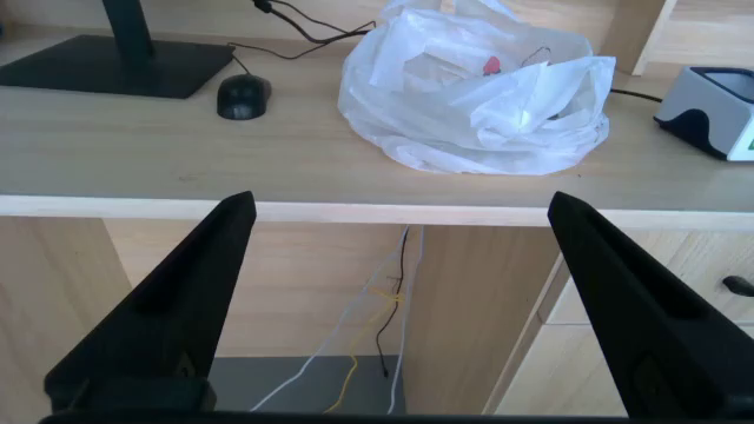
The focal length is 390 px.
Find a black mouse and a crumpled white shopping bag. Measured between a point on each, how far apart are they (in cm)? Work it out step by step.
Black mouse: at (243, 97), depth ≈ 40.9 cm
Crumpled white shopping bag: at (477, 88), depth ≈ 31.5 cm
Gap across the image ≈ 22.4 cm
Depth gap = 40.9 - 31.5 = 9.4 cm
Straight-line distance = √(gap across the image² + depth gap²) = √(22.4² + 9.4²) = 24.3 cm
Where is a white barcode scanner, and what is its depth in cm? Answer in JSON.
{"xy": [713, 108], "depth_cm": 41.2}
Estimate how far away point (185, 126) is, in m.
0.388
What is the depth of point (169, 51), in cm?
53.7
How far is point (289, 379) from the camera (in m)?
1.170
